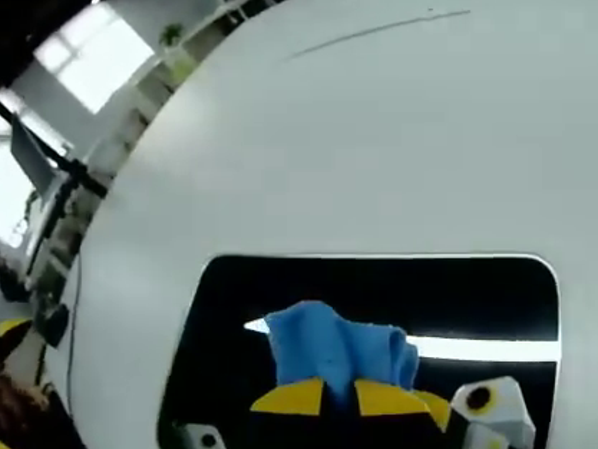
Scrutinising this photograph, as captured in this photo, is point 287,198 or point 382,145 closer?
point 382,145

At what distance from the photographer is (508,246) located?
120mm

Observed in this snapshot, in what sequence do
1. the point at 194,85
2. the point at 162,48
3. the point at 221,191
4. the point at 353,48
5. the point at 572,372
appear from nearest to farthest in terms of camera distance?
the point at 572,372
the point at 221,191
the point at 353,48
the point at 194,85
the point at 162,48

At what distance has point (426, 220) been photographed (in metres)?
0.153

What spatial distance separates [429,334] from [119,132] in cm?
503.7

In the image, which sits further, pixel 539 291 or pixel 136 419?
pixel 136 419

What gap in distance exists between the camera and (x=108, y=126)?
3.833 m

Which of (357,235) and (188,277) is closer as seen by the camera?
(357,235)

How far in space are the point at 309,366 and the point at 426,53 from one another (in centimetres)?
28.4

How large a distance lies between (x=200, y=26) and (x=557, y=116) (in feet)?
13.655

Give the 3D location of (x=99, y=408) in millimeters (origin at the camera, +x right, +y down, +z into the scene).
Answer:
(-224, 190, 231)

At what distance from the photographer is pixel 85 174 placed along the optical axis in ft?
2.496

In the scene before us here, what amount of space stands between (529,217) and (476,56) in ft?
0.569

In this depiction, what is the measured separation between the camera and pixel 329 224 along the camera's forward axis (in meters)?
0.189

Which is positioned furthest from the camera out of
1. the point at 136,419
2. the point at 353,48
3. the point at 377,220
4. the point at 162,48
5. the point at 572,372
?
the point at 162,48

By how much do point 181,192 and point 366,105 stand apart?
0.229 metres

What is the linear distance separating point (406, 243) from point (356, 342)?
0.215 feet

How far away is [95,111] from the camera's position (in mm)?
3647

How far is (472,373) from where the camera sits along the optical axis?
3.79 inches

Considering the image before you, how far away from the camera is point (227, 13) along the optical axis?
348.7cm

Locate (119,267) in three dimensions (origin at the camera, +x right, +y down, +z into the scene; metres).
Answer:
(-0.237, 0.052, 0.346)

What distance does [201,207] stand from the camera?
0.956ft

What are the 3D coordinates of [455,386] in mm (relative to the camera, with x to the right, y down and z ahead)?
(62, 65, 97)
